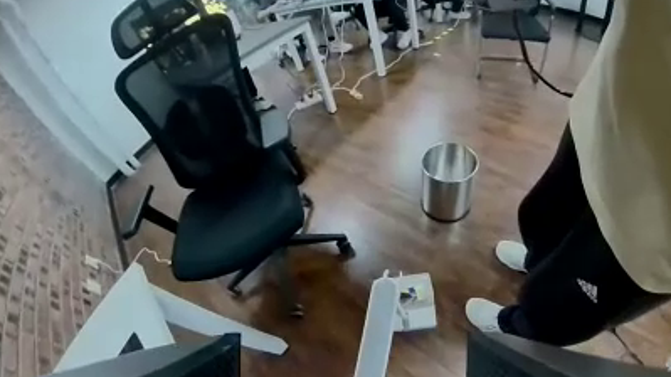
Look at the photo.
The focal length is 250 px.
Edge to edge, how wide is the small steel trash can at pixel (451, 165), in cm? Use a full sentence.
The span of the small steel trash can at pixel (451, 165) from edge to edge is 20.3cm.
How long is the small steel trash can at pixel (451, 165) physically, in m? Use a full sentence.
Physically, the small steel trash can at pixel (451, 165) is about 0.354m in length.
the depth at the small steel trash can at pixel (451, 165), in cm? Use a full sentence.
In this image, the depth of the small steel trash can at pixel (451, 165) is roughly 114.9cm.
